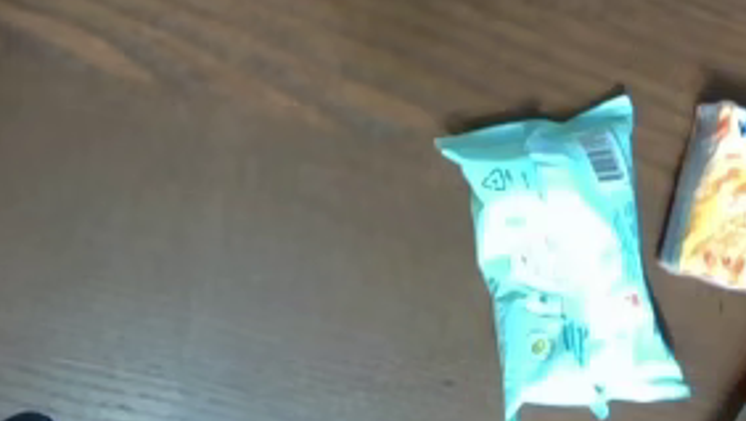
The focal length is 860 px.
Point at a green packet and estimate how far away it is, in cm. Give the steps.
Position in the image: (548, 170)
Opposite edges: (488, 286), (639, 250)
Span in pixels = √((639 - 488)² + (286 - 250)²) = 155 px
Actual span ≈ 6.3 cm
Distance = focal length · actual span / span in pixels = 860 · 6.3 / 155 = 35.0 cm
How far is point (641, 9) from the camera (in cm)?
38.2
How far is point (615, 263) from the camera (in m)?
0.346
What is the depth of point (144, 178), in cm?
34.2
